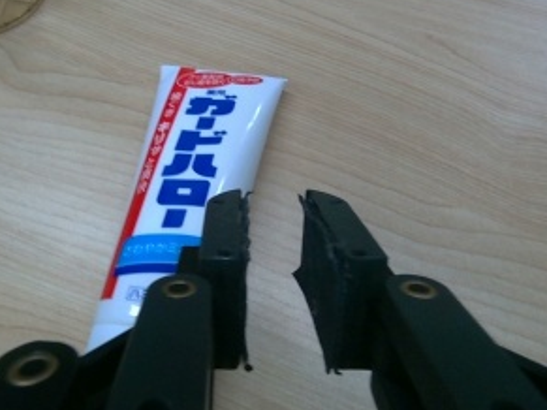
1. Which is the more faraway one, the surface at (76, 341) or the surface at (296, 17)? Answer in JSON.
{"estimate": "surface at (296, 17)"}
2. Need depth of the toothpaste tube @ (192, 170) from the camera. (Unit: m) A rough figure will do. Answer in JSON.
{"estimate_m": 0.15}
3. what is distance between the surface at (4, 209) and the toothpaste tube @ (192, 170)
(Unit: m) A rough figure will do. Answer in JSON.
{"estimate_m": 0.09}
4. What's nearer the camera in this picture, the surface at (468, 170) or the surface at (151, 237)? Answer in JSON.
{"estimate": "surface at (151, 237)"}
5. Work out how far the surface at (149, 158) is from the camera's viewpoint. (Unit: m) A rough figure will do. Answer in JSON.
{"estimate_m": 0.15}
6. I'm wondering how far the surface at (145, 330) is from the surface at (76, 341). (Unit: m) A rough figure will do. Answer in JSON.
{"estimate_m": 0.11}
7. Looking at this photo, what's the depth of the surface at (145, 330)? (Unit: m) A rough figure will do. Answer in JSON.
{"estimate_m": 0.06}
